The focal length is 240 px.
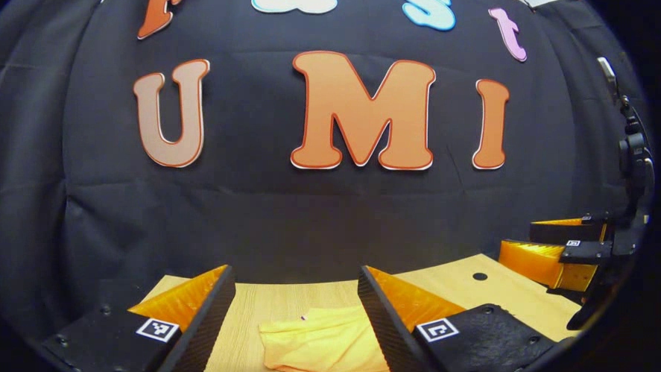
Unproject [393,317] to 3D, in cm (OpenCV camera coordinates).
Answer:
(3.1, 6.8, 9.1)

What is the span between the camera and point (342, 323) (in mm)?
499

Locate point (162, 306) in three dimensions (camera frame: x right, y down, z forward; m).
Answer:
(-0.076, 0.068, 0.079)

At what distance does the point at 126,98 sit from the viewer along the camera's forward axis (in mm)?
419

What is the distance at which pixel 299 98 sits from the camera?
1.716ft

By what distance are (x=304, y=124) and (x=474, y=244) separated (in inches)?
30.86

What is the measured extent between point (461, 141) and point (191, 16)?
0.869m

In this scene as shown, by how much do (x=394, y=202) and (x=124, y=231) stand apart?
787 mm

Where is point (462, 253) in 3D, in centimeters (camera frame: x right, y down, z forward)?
(50.3, 29.2, 76.9)

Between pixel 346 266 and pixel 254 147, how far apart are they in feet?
1.525

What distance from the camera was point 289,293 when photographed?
644 mm

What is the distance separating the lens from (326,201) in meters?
0.610

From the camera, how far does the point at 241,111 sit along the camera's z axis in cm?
49.9

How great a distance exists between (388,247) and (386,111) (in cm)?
43.5

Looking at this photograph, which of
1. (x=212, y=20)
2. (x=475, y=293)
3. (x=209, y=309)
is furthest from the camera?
(x=475, y=293)

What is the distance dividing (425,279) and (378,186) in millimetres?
397

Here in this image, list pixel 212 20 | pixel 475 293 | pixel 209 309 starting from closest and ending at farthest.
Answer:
pixel 209 309
pixel 212 20
pixel 475 293

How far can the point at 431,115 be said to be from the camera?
22.70 inches

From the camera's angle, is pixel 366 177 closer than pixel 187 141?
No

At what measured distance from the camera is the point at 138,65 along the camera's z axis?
1.326ft

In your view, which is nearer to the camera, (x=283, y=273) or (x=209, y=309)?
(x=209, y=309)

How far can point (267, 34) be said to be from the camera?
18.11 inches

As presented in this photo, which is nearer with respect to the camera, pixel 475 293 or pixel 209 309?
pixel 209 309
